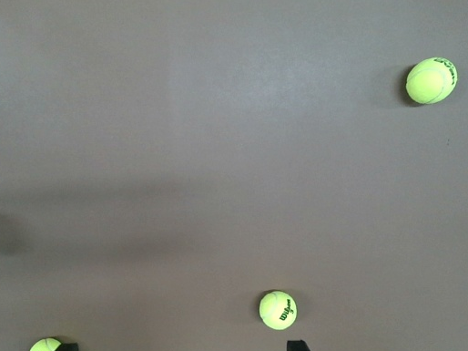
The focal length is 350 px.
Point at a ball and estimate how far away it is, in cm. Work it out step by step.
Location: (432, 79)
Edges: (432, 57), (432, 103)
Apparent size = 103 - 57 = 46 px
True size ~ 6.6 cm
Depth = focal length * true size / apparent size = 350 * 6.6 / 46 = 50.2 cm
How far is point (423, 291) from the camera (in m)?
0.673
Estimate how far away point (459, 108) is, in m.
0.584
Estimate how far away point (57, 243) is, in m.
0.669
